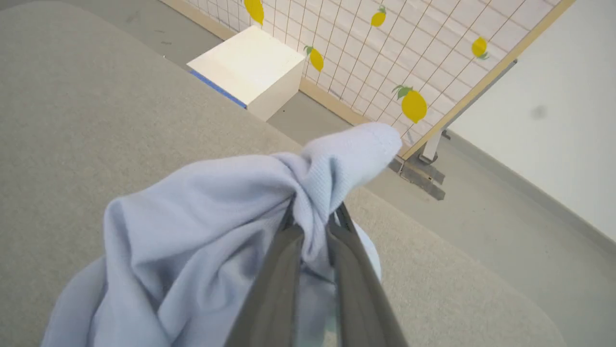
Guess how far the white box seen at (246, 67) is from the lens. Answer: 27.6 in, roughly.
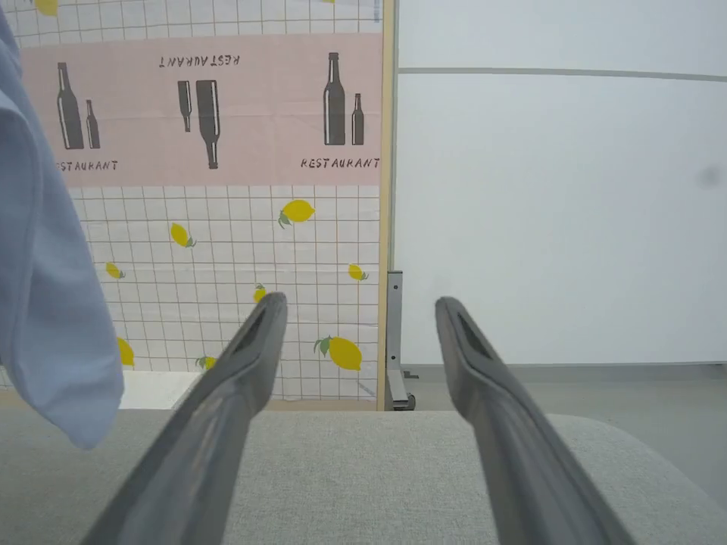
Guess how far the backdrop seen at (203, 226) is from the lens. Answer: 33.3 in, roughly.
